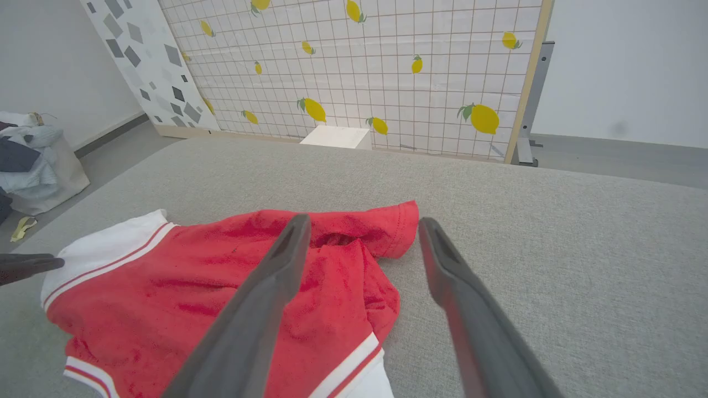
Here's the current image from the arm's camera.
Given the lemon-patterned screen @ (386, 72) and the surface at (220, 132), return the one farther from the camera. the surface at (220, 132)
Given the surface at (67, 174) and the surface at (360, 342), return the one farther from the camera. the surface at (67, 174)
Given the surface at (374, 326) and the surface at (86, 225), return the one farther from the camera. the surface at (86, 225)
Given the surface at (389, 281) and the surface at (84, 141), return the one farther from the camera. the surface at (84, 141)
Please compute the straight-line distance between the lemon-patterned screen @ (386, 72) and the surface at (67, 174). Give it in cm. about 155.1 cm
